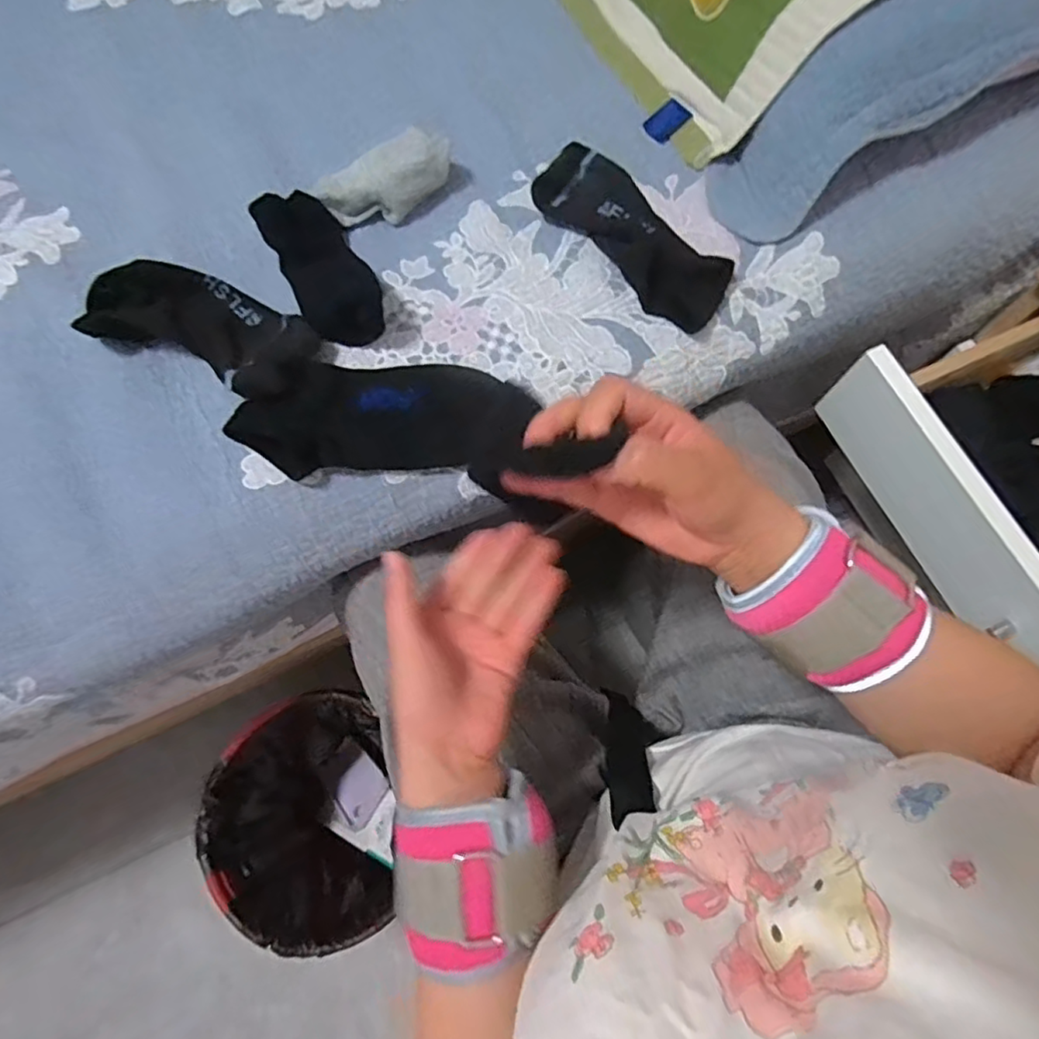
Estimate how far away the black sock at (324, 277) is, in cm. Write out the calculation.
Endpoints: (289, 194), (368, 346)
Real size ≈ 13.6 cm
Size in pixels = √((368 − 289)² + (346 − 194)²) = 171 px
Focal length ≈ 610 px
Distance from the camera = focal length × real size ÷ size in pixels = 610 × 13.6 ÷ 171 = 48.5 cm
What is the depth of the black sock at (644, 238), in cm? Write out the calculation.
Endpoints: (547, 167), (717, 312)
Real size ≈ 18.1 cm
Size in pixels = √((717 − 547)² + (312 − 167)²) = 223 px
Distance from the camera = focal length × real size ÷ size in pixels = 610 × 18.1 ÷ 223 = 49.5 cm
